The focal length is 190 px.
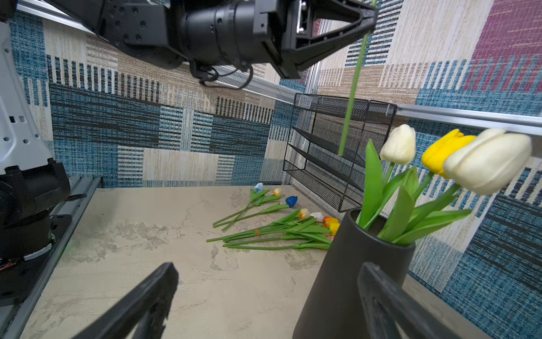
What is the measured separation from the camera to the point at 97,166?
595 millimetres

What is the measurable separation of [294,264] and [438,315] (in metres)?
0.309

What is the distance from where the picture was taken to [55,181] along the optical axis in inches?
11.87

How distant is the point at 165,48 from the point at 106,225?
410 mm

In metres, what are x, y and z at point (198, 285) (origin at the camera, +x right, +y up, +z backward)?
(-0.125, -0.198, -0.340)

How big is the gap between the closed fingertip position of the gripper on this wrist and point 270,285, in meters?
0.324

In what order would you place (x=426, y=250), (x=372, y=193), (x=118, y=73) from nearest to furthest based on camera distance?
(x=372, y=193) → (x=426, y=250) → (x=118, y=73)

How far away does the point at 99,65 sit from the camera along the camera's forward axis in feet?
1.733

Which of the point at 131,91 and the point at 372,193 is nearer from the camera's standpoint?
the point at 372,193

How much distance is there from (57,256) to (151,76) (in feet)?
1.584

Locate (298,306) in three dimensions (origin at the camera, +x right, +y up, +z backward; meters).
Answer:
(0.055, -0.236, -0.343)

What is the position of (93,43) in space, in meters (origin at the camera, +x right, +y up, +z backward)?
(-0.469, 0.311, -0.509)

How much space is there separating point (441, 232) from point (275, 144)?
626 millimetres

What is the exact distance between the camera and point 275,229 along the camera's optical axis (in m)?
0.514

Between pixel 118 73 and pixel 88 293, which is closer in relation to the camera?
pixel 88 293

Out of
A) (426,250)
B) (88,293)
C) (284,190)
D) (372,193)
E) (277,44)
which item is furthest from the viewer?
(284,190)

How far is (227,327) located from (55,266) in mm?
305

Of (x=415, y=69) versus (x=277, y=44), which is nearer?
(x=277, y=44)

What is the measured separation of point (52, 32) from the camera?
47.1 centimetres

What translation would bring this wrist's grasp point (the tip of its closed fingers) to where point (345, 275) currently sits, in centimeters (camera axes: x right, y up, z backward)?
(8.3, -5.8, -10.9)

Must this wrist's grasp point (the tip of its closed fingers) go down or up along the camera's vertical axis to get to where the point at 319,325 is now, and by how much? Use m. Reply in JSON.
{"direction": "down", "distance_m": 0.126}

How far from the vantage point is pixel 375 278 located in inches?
3.23

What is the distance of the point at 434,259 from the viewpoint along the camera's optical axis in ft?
1.596

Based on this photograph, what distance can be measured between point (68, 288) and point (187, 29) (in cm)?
38.9

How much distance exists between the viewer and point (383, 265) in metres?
0.186

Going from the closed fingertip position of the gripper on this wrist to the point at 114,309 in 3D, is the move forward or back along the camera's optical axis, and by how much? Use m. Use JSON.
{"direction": "back", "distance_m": 0.029}

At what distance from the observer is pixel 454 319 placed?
1.301 ft
